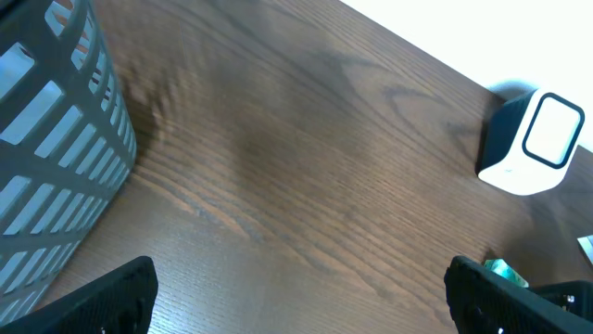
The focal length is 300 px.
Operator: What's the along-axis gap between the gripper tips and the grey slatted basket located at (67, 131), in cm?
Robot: 11 cm
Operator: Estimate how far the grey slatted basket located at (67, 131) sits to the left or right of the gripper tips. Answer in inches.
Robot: Left 6 in
